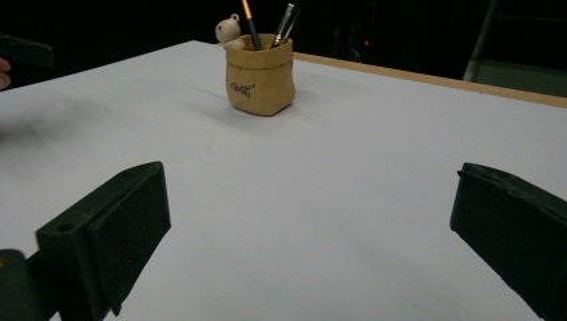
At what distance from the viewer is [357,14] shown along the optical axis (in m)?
1.931

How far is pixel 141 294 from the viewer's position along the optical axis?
168 mm

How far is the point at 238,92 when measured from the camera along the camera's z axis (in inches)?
13.34

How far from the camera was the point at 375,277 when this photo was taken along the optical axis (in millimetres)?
169

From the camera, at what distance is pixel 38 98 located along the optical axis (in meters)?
0.429

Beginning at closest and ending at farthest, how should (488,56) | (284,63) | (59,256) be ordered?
(59,256), (284,63), (488,56)

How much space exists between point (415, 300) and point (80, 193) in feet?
0.871

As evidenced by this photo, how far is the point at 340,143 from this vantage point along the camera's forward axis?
28.6cm

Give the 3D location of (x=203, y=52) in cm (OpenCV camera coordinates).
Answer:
(-15.8, -22.4, 59.5)

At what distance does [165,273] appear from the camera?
17.9 cm

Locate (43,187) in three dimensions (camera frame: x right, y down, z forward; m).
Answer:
(-0.211, 0.024, 0.255)

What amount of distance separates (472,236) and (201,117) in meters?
0.320

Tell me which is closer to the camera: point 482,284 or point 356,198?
point 482,284

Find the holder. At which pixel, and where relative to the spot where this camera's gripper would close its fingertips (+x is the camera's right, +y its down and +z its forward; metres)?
(258, 66), offset (-0.032, -0.105, 0.198)

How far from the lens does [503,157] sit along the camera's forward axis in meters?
0.256

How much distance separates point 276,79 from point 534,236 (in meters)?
0.285

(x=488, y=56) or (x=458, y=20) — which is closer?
(x=488, y=56)

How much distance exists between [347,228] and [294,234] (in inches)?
1.44
